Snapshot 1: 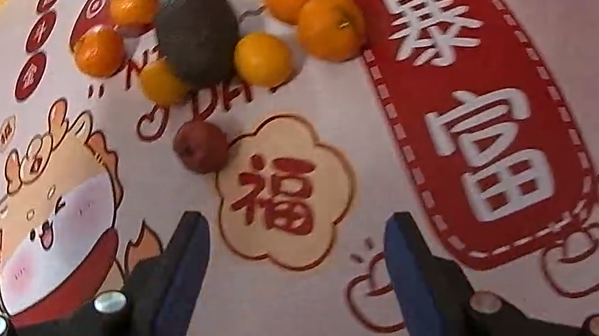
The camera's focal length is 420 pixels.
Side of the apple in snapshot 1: left.
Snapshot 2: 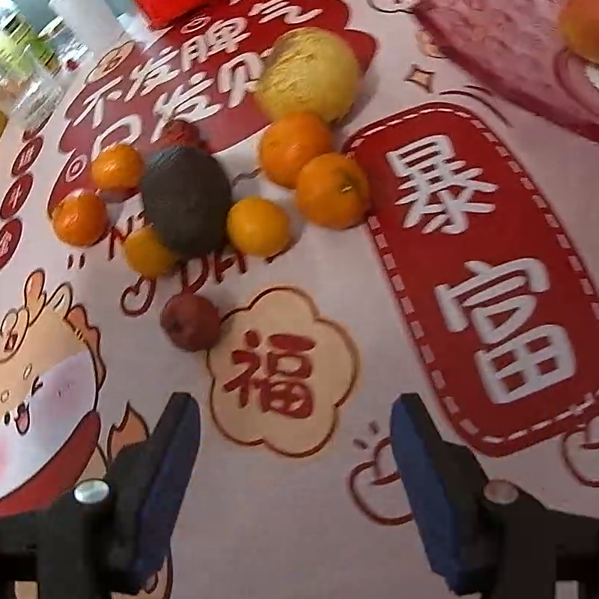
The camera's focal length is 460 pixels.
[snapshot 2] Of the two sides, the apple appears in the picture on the left.
